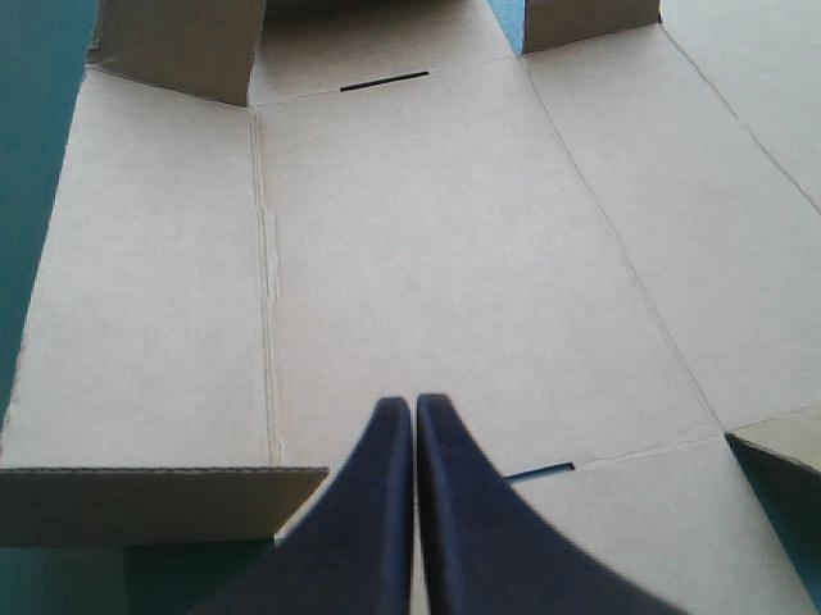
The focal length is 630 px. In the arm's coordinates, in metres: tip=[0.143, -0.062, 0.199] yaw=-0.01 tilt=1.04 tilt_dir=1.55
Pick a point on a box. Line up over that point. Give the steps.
Box: at (423, 256)
Going straight down, the gripper lands at: (413, 602)
Offset right in the picture: about 0.010 m
Offset up in the picture: about 0.154 m
Picture right, in the arm's axes = (cos(yaw), sin(yaw)) = (cos(-0.01), sin(-0.01)) = (1.000, -0.010)
Picture up, in the arm's axes = (-sin(yaw), cos(yaw)) = (0.010, 1.000)
Move = offset right * picture right + offset up * picture up = 0.010 * (1.000, -0.010) + 0.154 * (0.010, 1.000) = (0.012, 0.154) m
Target = tip + move = (0.143, -0.062) + (0.012, 0.154) = (0.155, 0.092) m
Distance to move = sqrt(0.012^2 + 0.154^2) = 0.154 m
Lined up to begin with (within 0.02 m)? 0.154 >= 0.02, so no
